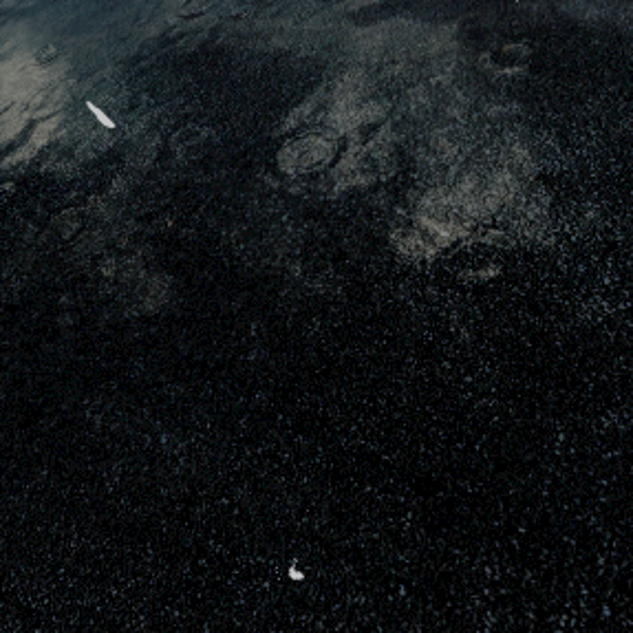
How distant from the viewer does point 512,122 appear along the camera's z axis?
7.47ft

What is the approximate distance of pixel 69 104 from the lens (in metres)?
3.21

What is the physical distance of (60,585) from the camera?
5.89 feet

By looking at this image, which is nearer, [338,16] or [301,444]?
[301,444]

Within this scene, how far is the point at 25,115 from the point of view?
3.27m

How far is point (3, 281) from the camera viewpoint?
254 centimetres

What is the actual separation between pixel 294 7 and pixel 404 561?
248 cm

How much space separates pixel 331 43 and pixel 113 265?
1329mm

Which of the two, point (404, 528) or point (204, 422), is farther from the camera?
point (204, 422)

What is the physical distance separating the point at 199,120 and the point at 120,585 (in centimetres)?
177

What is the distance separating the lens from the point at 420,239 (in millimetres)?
2104

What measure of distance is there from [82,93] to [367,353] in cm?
217

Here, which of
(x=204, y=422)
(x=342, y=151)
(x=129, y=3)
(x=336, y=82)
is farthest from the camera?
(x=129, y=3)

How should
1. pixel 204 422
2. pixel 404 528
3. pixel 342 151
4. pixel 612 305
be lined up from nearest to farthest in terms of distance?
pixel 404 528, pixel 612 305, pixel 204 422, pixel 342 151

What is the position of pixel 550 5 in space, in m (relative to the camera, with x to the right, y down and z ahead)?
(0.88, -1.18, 2.58)

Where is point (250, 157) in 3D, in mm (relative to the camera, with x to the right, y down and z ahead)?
(-249, -599, 2557)

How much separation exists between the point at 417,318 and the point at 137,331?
863 mm

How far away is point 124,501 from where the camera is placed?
6.16 feet

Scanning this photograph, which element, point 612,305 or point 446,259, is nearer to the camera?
point 612,305

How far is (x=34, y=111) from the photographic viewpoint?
327 centimetres

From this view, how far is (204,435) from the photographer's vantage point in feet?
6.32

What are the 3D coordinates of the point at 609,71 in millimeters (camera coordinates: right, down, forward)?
(945, -805, 2286)

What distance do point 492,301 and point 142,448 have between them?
3.30 feet
